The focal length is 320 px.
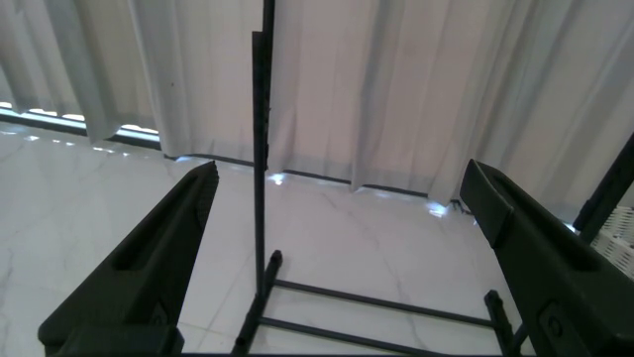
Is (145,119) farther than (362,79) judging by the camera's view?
Yes

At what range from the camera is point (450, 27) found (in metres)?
1.189

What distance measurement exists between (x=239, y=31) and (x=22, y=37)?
102.8cm

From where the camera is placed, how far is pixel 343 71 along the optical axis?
4.421ft

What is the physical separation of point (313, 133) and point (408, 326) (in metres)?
0.931

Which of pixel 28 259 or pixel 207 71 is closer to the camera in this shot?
pixel 28 259

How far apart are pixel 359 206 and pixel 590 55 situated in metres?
1.015

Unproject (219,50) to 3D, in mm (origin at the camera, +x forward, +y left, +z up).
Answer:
(1383, 416, 565)

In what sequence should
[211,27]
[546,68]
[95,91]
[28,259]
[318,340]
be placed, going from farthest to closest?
[95,91], [211,27], [546,68], [28,259], [318,340]

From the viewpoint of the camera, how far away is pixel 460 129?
1.350 metres

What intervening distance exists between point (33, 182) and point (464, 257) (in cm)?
178.3

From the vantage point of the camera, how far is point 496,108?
1265mm

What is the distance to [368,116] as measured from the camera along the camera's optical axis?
1.400m

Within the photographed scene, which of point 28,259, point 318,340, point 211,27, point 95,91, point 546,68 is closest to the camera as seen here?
point 318,340

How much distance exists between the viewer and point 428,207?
58.88 inches

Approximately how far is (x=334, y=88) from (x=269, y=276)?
82.9 cm

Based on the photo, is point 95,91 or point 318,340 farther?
point 95,91

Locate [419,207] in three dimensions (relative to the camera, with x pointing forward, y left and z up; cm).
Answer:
(149.1, -48.3, -12.6)

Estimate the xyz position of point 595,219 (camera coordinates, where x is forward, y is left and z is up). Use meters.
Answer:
(0.651, -0.573, -0.080)

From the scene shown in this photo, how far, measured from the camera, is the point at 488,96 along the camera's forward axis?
125.0 cm

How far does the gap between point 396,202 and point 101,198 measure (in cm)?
126.9

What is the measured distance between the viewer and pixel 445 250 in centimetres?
125.0

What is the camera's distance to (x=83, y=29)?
1397mm
